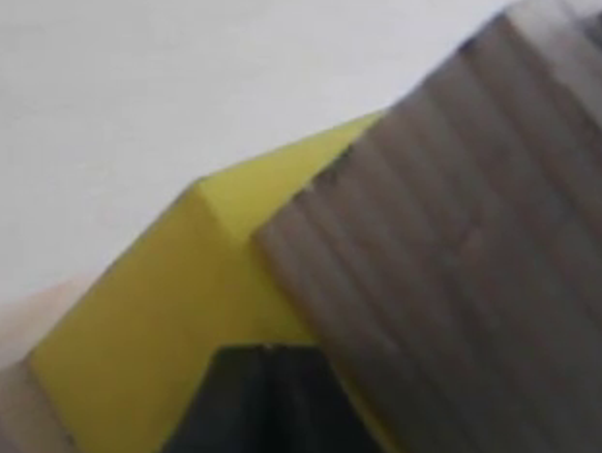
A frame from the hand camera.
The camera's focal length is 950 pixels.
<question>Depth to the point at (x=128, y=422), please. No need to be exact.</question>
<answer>16 cm.</answer>
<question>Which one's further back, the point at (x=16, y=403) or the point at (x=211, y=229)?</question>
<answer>It would be the point at (x=16, y=403).</answer>
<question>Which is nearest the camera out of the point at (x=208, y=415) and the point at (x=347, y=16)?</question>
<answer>The point at (x=208, y=415) is closer to the camera.</answer>
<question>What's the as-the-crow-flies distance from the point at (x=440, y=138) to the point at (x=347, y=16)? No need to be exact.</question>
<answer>35 cm or so.</answer>
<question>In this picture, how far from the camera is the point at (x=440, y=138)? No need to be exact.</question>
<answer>11 cm, roughly.</answer>
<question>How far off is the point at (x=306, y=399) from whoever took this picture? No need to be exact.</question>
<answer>Its depth is about 10 cm.</answer>
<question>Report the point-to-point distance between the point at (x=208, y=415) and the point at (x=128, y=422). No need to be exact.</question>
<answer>I get 6 cm.</answer>
